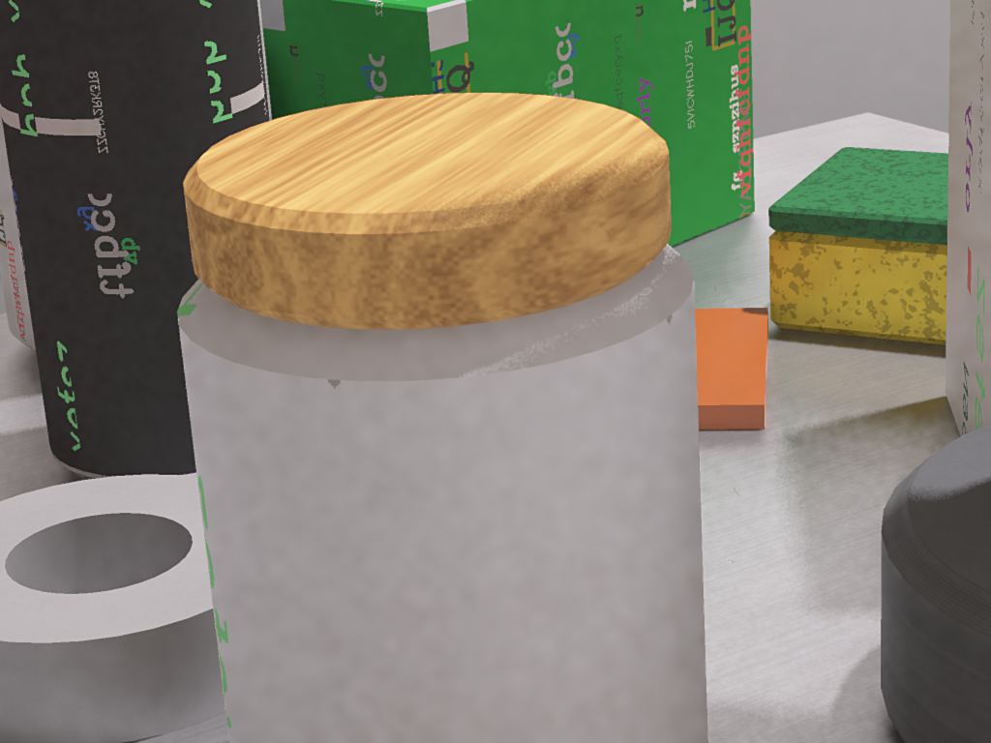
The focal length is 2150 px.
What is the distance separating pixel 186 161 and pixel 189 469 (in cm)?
6.4

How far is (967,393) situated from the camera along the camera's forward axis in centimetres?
42.7

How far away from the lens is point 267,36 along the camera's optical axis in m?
0.53

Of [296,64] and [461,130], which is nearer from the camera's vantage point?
[461,130]

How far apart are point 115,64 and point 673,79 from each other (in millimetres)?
194

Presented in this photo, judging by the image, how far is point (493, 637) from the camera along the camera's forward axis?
27.5cm

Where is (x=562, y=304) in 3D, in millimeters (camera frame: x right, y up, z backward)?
(8, 8, -269)

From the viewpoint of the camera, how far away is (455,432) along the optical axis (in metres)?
0.27

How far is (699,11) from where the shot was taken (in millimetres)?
559

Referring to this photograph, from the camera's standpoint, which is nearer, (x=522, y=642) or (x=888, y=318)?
(x=522, y=642)

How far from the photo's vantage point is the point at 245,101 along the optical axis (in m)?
0.42

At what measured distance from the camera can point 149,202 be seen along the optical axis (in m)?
0.41

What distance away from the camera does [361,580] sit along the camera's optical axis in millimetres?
274

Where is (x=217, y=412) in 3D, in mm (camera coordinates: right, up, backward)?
(-36, -5, -279)

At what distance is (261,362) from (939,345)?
0.26 m

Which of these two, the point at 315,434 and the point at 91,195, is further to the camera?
the point at 91,195

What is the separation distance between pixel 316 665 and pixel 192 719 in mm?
74
